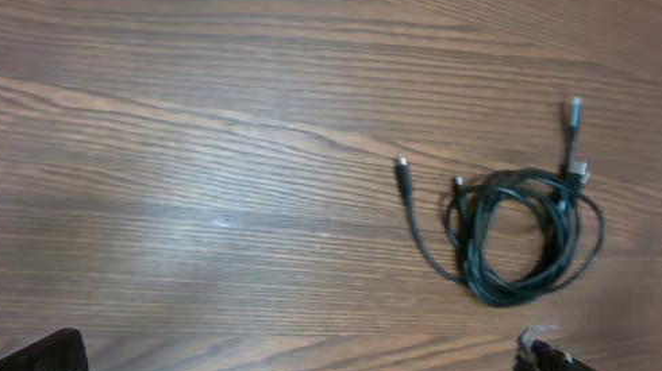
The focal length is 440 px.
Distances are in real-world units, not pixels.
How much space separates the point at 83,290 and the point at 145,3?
20.1 centimetres

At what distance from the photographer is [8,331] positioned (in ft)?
0.84

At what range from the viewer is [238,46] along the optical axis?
32.8 centimetres

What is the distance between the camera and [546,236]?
43.8cm

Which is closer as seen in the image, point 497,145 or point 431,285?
point 431,285

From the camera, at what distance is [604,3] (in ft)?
1.63

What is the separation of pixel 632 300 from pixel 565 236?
0.468ft

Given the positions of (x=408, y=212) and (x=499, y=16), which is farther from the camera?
(x=499, y=16)

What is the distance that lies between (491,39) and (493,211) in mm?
163

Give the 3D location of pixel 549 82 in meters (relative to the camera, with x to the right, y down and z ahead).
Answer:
(0.217, -0.102, 0.453)

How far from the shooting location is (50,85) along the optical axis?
276mm

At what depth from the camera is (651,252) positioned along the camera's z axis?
0.50 meters

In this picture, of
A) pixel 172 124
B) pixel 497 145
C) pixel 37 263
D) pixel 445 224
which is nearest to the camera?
pixel 37 263

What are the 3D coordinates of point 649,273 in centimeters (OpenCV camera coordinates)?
(34.8, 9.7, 49.5)

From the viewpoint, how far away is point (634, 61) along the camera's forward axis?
1.668 feet

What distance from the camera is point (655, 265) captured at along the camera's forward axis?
0.50 meters

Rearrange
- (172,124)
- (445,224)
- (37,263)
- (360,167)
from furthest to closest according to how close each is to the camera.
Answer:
(445,224) → (360,167) → (172,124) → (37,263)

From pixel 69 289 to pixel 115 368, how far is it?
0.06 meters

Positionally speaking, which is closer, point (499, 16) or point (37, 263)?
point (37, 263)

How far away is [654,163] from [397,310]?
36.2cm

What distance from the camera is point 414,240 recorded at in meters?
0.38

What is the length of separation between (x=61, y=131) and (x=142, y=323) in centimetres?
13.8

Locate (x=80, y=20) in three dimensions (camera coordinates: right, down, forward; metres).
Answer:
(-0.167, -0.110, 0.286)
